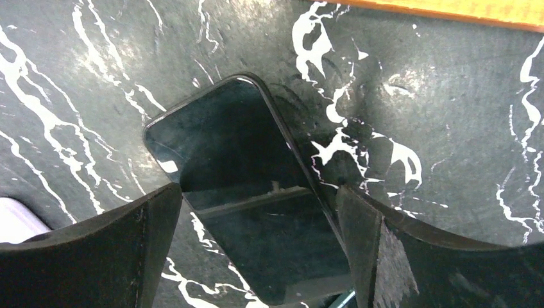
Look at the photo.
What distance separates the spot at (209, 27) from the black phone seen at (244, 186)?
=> 8.0 cm
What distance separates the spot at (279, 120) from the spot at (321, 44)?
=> 3.8 cm
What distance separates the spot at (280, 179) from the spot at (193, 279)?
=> 11.5 cm
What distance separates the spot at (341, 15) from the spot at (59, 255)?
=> 12.2 cm
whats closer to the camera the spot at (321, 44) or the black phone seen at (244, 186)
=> the spot at (321, 44)
